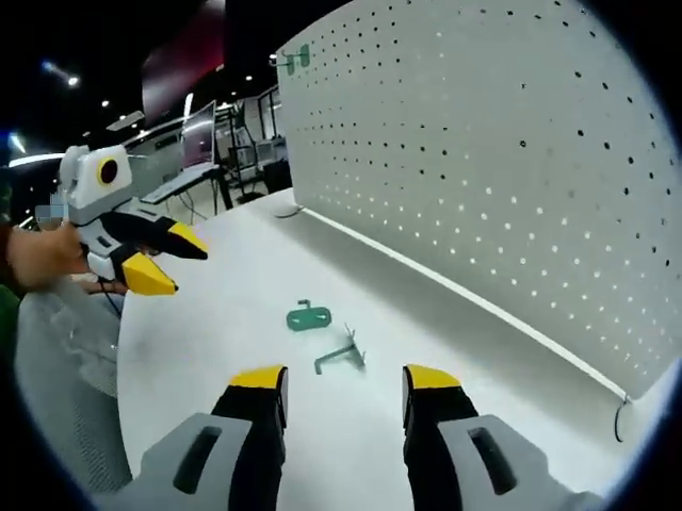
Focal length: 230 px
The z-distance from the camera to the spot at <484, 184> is 0.167 m.
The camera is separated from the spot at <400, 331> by 0.209 m.
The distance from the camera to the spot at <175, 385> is 0.154 m.
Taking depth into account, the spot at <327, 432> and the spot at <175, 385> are 0.161 m apart.
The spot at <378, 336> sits 0.207 m from the camera.
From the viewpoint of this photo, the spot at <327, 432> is 0.133 m away.
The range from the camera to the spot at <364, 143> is 0.257 m.
